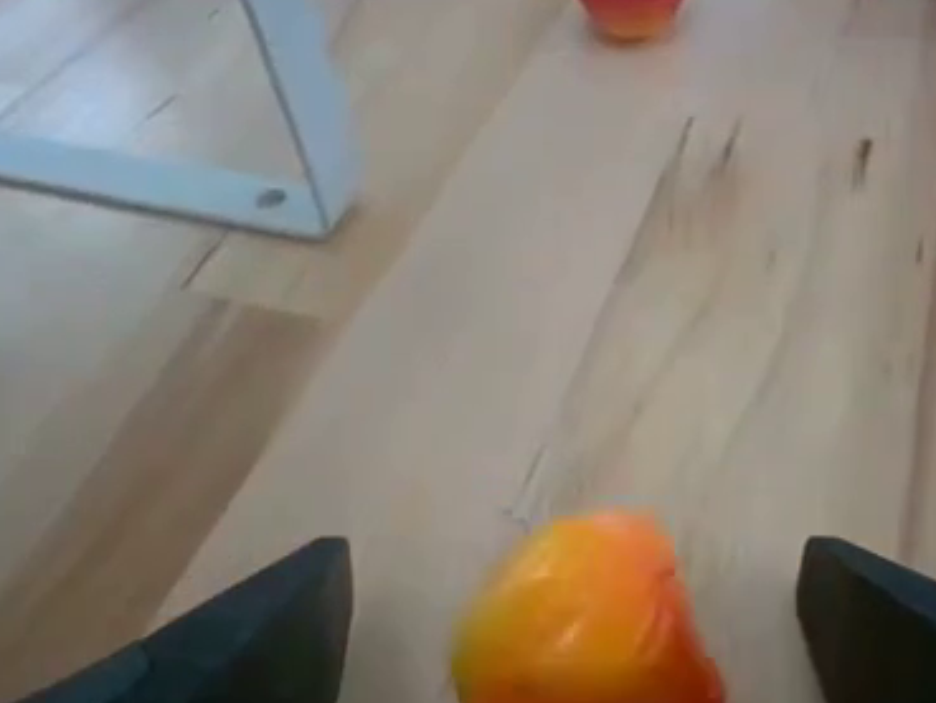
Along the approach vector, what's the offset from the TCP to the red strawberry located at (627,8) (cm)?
approx. 12.1 centimeters
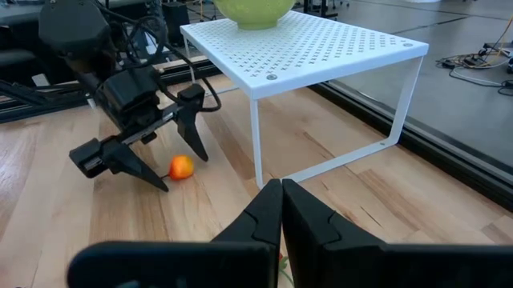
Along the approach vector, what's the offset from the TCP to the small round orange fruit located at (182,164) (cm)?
approx. 20.3 centimeters
